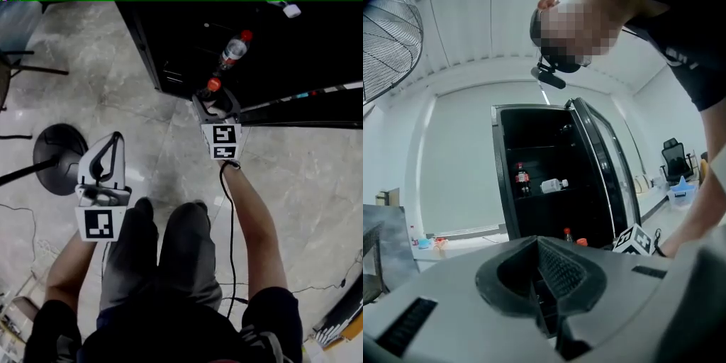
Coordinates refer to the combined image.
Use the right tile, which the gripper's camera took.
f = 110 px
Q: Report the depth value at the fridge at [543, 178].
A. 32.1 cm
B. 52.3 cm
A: B
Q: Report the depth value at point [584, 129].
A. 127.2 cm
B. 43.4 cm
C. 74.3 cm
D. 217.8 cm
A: B
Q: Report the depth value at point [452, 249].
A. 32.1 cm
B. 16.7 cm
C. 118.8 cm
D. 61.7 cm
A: D
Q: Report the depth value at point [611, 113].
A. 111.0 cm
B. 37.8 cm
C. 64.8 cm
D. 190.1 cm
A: D
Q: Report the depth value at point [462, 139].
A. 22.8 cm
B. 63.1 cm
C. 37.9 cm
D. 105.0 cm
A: D
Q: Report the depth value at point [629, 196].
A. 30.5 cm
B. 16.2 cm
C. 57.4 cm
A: C
